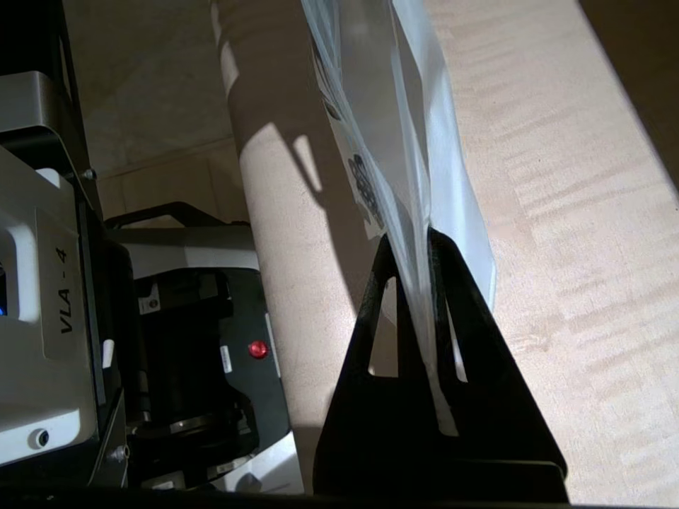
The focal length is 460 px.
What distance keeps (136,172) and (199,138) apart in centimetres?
16.8

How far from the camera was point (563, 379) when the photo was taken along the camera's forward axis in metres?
0.19

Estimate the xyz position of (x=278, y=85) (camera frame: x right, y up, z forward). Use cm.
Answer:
(-3.2, 9.2, 24.9)

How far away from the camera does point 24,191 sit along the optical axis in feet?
1.00

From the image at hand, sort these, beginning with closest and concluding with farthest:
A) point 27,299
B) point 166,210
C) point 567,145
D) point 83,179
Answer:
point 567,145 < point 27,299 < point 83,179 < point 166,210

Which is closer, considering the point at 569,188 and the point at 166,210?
the point at 569,188

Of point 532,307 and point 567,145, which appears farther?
point 567,145

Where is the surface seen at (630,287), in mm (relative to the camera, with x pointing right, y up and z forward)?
(135, -15, 200)

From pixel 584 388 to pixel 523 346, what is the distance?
3.1 centimetres

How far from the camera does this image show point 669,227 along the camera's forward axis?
0.680ft

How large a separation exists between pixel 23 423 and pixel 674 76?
0.42 metres

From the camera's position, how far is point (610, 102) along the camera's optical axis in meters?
0.23

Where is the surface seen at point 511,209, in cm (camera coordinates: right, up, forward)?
(8.4, 2.2, 21.6)

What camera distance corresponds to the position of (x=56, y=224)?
0.33m

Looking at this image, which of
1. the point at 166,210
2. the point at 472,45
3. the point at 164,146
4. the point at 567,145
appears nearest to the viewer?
the point at 567,145

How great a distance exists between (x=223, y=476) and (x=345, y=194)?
65.1cm

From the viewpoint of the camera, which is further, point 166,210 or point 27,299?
point 166,210

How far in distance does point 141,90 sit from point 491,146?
117.4 centimetres

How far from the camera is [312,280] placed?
0.706ft

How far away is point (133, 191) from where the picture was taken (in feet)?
3.64

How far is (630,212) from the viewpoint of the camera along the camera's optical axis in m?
0.21

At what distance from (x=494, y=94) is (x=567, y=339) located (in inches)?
5.20

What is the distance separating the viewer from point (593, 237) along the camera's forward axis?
0.21 meters
